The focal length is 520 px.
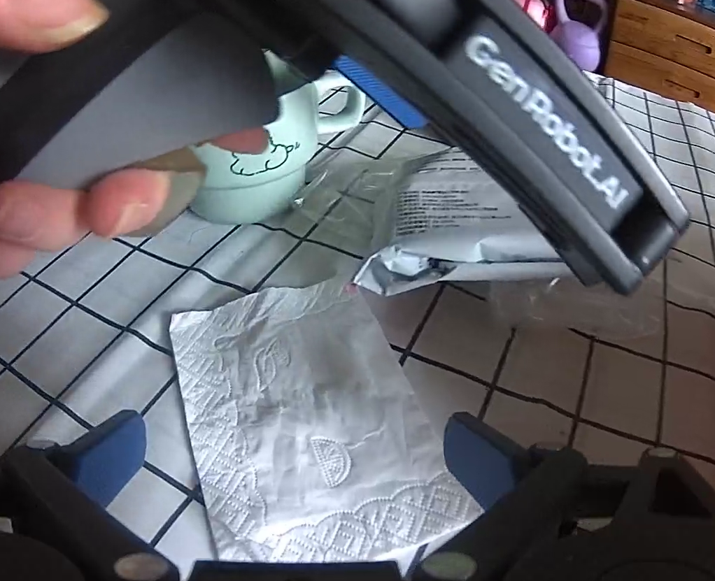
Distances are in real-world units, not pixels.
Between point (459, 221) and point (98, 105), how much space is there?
0.442 feet

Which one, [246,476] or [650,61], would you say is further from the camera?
[650,61]

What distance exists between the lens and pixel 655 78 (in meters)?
1.229

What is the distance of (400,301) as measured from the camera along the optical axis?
0.752ft

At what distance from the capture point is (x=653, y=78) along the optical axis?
1.234 metres

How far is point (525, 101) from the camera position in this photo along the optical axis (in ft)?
0.268

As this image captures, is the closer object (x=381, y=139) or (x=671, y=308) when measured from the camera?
(x=671, y=308)

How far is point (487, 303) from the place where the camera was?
0.233 meters

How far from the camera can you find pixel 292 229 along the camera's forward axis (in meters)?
0.266

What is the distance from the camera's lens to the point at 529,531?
0.072m

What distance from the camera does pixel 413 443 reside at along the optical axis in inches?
7.05

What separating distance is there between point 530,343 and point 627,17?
1407 mm

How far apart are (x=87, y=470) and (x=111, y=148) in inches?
2.87

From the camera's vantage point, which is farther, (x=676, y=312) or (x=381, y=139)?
(x=381, y=139)

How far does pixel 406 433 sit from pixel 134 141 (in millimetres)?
132

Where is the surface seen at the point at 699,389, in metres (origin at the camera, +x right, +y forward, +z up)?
(0.157, 0.197, -0.044)

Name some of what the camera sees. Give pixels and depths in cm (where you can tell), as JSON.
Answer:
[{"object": "paper napkin", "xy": [309, 414], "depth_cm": 18.5}, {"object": "mug", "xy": [267, 163]}]

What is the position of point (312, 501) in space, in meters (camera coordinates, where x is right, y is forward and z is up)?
(-0.014, 0.162, -0.070)
